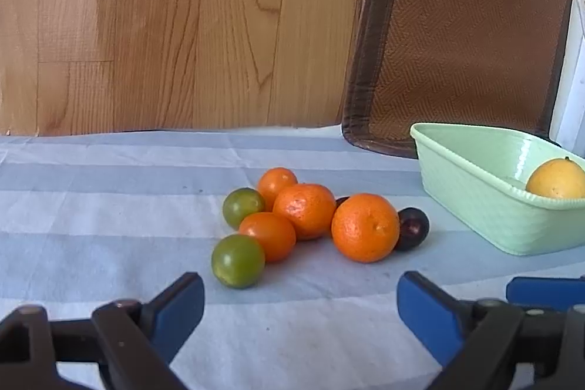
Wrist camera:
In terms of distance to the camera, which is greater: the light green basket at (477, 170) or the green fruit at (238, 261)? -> light green basket
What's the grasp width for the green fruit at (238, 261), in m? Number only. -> 0.027
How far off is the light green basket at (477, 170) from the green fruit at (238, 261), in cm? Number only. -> 17.6
